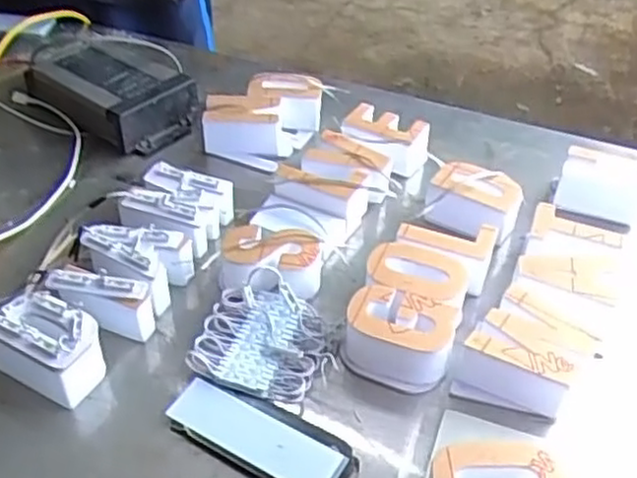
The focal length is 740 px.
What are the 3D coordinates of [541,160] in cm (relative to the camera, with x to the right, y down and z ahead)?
(25.3, -9.0, 84.5)

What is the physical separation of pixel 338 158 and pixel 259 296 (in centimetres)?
18.4

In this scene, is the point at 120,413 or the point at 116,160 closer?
the point at 120,413

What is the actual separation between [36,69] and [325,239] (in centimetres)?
40.8

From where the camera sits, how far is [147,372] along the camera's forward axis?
60.3 centimetres

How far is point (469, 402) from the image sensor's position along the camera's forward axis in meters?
0.581

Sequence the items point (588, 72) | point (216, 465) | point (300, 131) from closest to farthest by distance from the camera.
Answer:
point (216, 465)
point (300, 131)
point (588, 72)

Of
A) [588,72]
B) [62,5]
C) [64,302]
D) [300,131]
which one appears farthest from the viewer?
[588,72]

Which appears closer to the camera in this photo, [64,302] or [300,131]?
[64,302]

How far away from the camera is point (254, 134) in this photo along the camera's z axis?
794 mm

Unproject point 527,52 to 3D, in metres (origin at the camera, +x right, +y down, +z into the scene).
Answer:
(0.770, -0.686, 2.738)

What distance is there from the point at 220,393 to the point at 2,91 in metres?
0.523

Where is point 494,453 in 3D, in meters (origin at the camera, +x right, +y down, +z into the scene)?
(0.118, 0.144, 0.498)

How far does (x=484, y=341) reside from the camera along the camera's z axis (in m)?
0.568

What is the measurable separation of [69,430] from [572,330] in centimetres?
39.4

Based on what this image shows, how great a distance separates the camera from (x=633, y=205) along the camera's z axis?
759mm

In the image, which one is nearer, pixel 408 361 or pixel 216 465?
pixel 216 465

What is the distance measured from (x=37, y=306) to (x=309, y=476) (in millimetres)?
247

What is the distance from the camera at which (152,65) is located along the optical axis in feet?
2.807

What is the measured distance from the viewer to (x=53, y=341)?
1.800 ft

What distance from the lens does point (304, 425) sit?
0.555m

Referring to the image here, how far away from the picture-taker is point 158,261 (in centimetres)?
62.2

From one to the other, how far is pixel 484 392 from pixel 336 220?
0.703 feet
